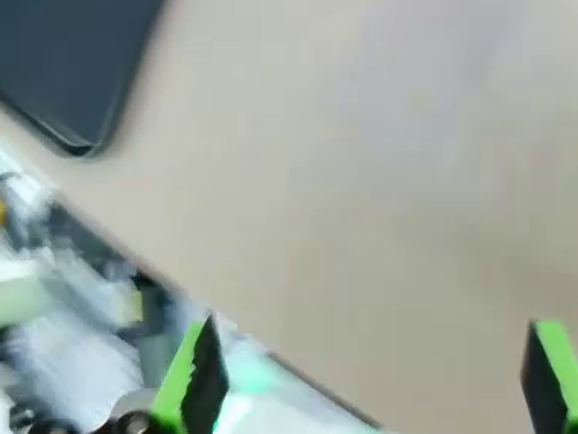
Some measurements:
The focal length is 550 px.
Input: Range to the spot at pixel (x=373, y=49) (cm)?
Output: Somewhere near 36.2 cm.
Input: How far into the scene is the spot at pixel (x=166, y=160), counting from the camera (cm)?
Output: Close to 45.3 cm.
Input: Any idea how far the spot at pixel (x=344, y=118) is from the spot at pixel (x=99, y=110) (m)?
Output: About 0.229 m apart.
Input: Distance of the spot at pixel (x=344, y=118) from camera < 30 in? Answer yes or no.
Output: Yes
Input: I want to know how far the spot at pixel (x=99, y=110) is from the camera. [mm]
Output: Somewhere near 469 mm.
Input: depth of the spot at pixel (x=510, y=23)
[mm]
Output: The spot at pixel (x=510, y=23) sits about 320 mm away.
